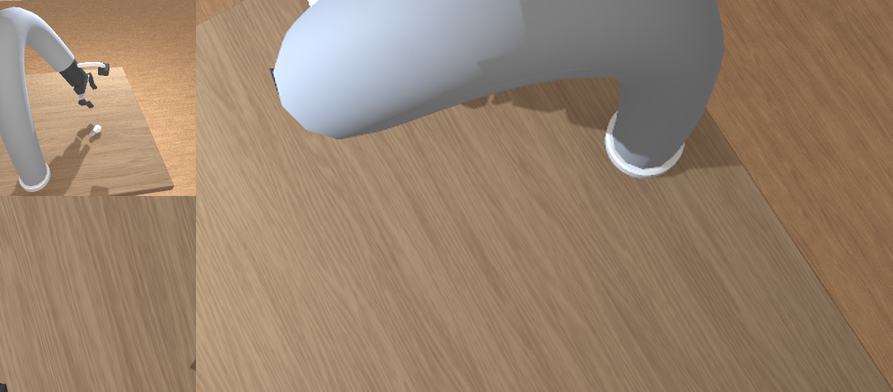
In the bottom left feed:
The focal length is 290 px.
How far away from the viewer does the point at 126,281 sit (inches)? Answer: It's 8.2 in away.
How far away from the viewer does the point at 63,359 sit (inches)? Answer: It's 8.3 in away.
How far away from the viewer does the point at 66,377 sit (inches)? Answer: It's 8.3 in away.
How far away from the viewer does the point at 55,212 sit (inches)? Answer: It's 8.5 in away.
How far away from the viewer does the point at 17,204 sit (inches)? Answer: It's 8.6 in away.
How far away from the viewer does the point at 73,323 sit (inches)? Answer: It's 8.3 in away.
